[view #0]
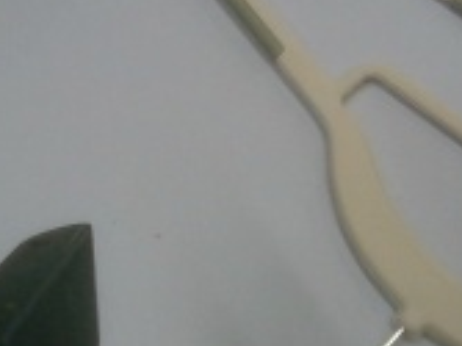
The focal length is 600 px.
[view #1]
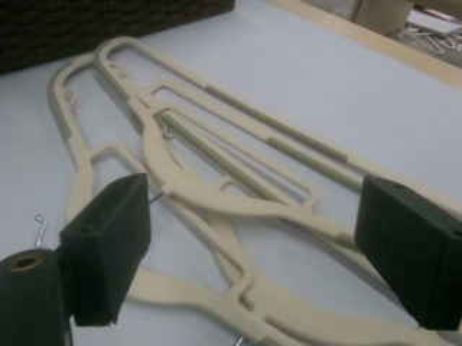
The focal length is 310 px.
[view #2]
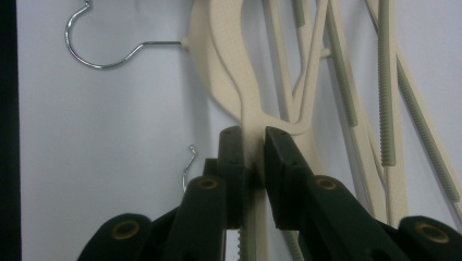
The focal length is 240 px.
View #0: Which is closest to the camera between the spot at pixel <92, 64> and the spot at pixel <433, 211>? the spot at pixel <433, 211>
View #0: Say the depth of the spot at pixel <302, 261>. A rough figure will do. 192 millimeters
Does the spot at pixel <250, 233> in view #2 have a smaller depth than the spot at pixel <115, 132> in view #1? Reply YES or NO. YES
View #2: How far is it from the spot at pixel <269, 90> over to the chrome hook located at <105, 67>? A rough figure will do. 119 millimeters
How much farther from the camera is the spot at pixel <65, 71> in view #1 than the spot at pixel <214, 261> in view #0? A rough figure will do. 121 millimeters
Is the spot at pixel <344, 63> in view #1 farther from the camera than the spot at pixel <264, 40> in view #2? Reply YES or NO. YES
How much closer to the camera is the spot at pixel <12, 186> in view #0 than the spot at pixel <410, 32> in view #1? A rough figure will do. 1868 millimeters
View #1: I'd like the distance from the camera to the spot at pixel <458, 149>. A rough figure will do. 269 millimeters
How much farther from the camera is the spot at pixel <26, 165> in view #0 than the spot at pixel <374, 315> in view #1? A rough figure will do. 37 millimeters
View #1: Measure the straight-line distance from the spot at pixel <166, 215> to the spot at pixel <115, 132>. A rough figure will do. 96 millimeters
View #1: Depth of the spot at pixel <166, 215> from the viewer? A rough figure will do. 210 millimeters
